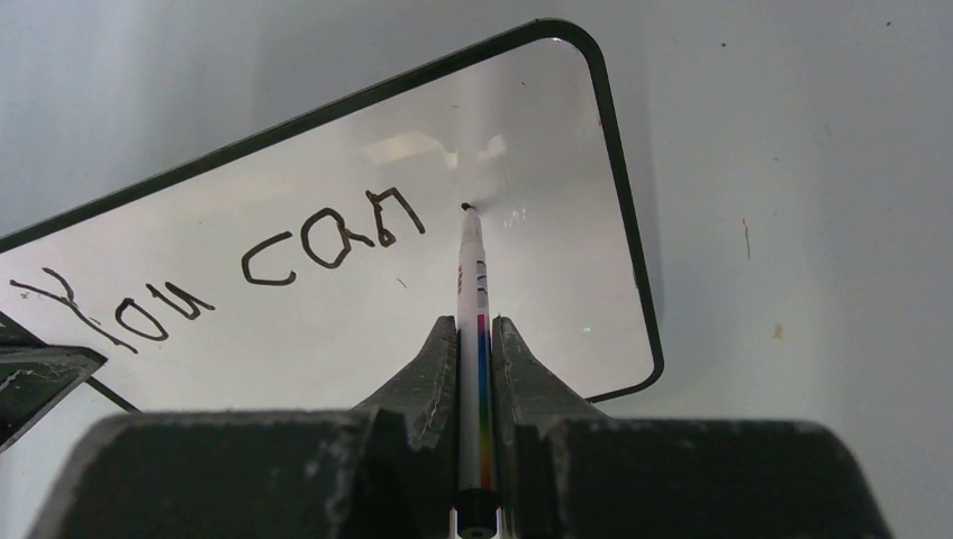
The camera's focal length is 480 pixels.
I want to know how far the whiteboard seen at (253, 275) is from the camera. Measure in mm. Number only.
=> 218
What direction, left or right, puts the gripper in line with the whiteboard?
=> left
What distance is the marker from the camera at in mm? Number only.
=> 84
